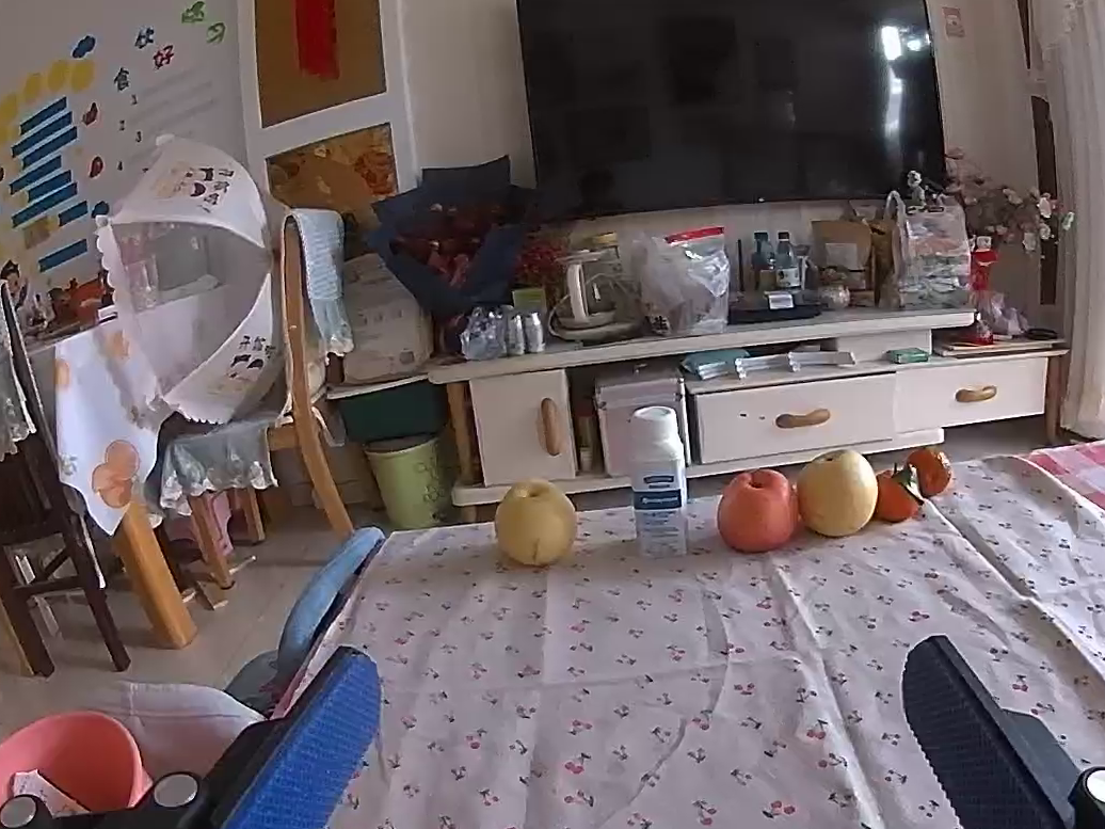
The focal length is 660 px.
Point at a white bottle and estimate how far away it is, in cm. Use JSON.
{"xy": [658, 450], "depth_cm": 57.1}
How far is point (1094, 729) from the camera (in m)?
0.318
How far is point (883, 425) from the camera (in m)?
1.671
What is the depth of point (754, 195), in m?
1.694
